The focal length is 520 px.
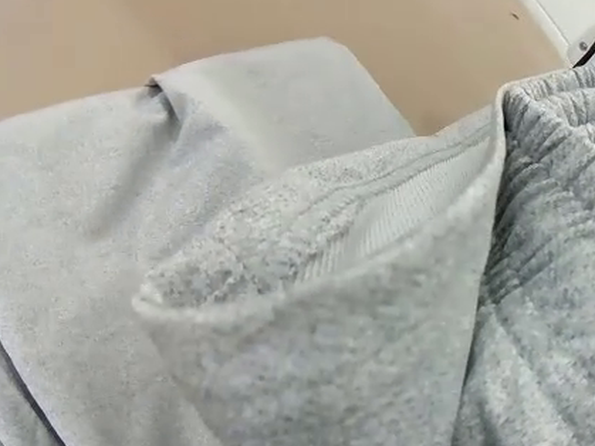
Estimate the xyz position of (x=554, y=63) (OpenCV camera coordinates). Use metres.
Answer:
(0.323, -0.210, 0.581)

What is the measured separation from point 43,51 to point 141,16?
0.209 feet

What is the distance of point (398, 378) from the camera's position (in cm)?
6.6

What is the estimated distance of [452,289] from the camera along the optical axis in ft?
0.226

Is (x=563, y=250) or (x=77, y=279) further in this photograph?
(x=77, y=279)

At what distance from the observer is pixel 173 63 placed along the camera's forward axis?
0.270 meters

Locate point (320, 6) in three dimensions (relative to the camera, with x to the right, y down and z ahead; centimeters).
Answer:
(1.4, -15.9, 35.7)

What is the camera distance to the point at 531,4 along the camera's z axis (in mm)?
686

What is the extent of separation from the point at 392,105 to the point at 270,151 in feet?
0.388

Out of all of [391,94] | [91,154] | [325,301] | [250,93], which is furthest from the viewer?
[391,94]

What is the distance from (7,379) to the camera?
6.67 inches

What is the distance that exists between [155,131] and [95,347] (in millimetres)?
109

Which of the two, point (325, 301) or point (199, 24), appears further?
point (199, 24)

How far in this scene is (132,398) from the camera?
0.629ft

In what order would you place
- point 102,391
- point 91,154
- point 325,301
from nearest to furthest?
1. point 325,301
2. point 102,391
3. point 91,154

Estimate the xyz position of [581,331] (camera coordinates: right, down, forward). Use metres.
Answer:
(0.044, 0.016, 0.070)

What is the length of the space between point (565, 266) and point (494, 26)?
1.760 ft

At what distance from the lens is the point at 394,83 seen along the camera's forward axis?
0.365 metres

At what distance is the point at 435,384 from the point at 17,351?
17.0 cm

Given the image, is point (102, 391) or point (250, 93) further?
point (250, 93)

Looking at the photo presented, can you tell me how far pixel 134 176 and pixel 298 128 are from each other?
0.105 m

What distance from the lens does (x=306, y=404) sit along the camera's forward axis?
65 millimetres

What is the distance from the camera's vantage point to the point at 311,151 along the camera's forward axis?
29.4 centimetres
